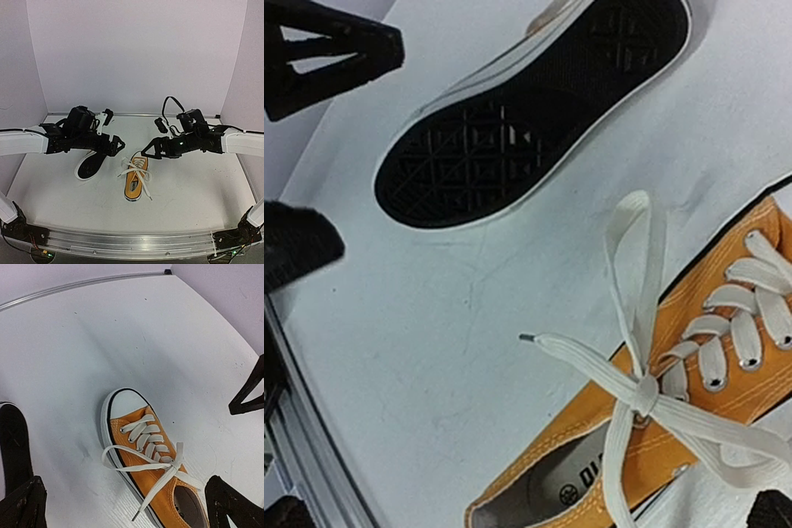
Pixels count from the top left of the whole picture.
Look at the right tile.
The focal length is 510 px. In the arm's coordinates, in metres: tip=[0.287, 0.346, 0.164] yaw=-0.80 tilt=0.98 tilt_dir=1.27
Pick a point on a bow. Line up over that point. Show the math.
Bow: pixel (638, 392)
Spot straight below the gripper: (720, 476)
Gap right in the image ≈ -0.018 m
Gap up in the image ≈ 0.037 m
Image right, in the arm's axes = (cos(yaw), sin(yaw)) = (cos(-0.80), sin(-0.80)) = (0.697, -0.717)
Image up, in the arm's axes = (-sin(yaw), cos(yaw)) = (0.717, 0.697)
Move = gap right × image right + gap up × image up = -0.018 × (0.697, -0.717) + 0.037 × (0.717, 0.697) = (0.014, 0.039) m
New position = tip + move = (0.287, 0.346) + (0.014, 0.039) = (0.301, 0.385) m
Distance to move = √(0.014² + 0.039²) = 0.041 m
Lined up already (within 0.02 m)? 0.041 ≥ 0.02, so no
